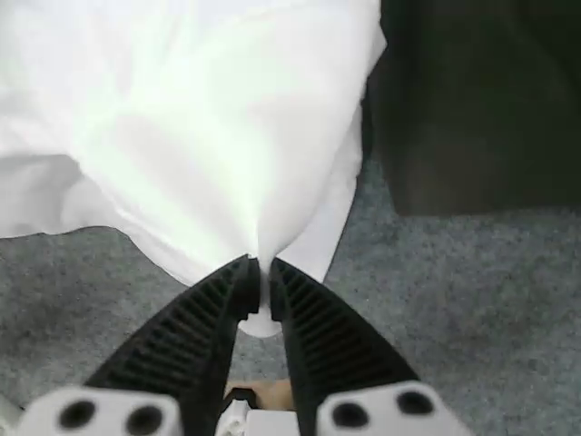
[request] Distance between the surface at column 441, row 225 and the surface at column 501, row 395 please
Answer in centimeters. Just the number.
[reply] 13.5
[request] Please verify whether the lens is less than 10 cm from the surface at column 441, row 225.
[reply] no
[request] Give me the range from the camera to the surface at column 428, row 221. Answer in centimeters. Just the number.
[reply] 23.5
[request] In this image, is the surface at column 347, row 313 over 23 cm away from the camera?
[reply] no
